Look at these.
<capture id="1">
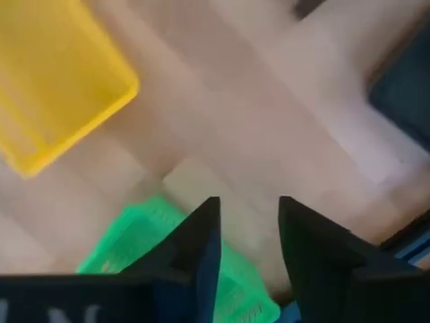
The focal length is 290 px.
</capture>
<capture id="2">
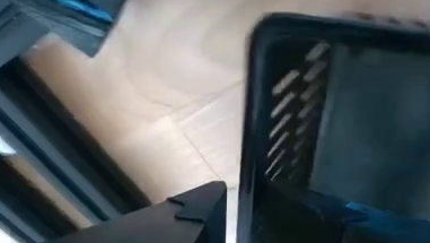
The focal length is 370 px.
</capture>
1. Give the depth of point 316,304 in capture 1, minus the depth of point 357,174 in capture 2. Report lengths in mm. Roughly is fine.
-71 millimetres
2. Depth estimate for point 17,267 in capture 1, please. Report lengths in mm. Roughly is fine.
about 313 millimetres
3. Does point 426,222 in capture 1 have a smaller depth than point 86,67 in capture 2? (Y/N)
N
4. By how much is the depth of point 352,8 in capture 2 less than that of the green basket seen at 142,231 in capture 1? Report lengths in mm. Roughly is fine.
169 millimetres
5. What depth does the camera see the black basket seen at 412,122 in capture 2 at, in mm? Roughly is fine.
about 131 millimetres
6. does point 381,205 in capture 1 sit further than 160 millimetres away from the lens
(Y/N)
Y
